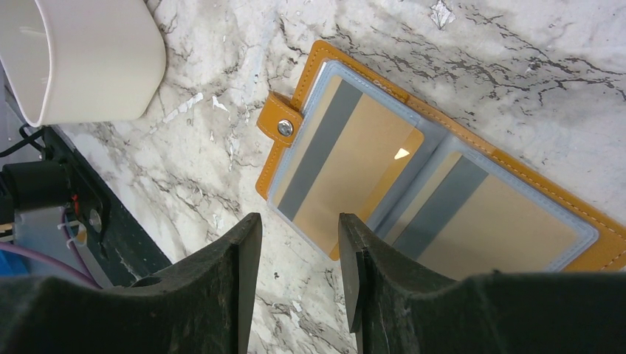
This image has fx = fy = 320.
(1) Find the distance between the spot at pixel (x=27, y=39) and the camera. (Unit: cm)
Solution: 26.4 cm
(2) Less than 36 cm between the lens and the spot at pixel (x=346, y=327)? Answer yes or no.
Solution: yes
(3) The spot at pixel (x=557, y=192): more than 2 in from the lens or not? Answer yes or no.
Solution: yes
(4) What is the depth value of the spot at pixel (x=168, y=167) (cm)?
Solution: 28.6 cm
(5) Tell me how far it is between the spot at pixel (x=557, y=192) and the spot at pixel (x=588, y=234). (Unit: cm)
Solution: 1.7 cm
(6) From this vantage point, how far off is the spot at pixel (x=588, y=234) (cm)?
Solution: 11.3 cm
